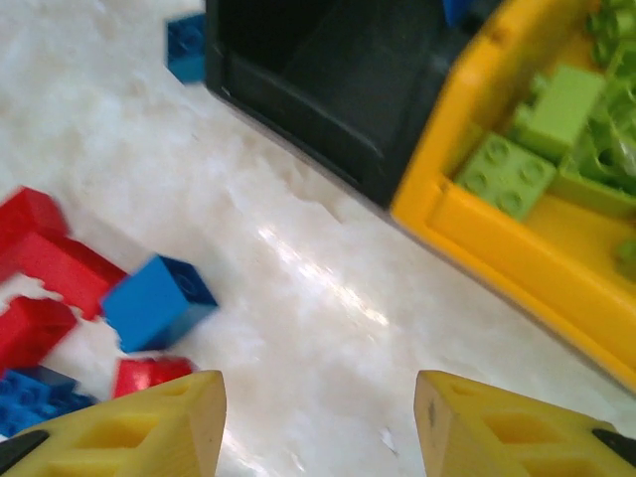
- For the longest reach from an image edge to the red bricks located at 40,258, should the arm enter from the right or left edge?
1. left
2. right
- 2
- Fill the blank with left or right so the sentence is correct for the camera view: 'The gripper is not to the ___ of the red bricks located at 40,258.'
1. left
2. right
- 1
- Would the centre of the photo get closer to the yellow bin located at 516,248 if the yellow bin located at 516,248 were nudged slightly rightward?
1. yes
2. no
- 2
